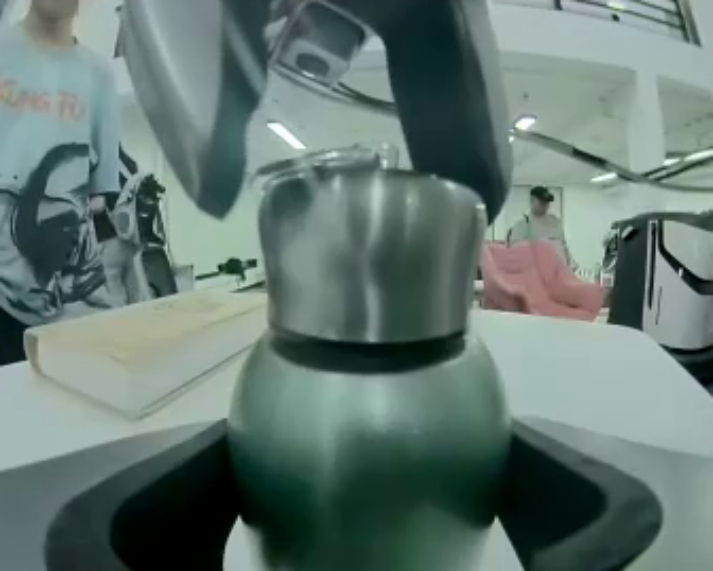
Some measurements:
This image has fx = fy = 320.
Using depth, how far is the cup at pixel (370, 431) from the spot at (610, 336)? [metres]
0.409 m or so.
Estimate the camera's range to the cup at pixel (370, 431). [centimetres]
6.6 cm or so.
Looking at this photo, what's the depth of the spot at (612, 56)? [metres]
1.950 m from the camera.
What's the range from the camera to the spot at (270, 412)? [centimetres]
About 7.5 cm.
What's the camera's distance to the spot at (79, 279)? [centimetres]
Close to 51.9 cm.
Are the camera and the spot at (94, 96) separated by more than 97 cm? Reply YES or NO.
NO
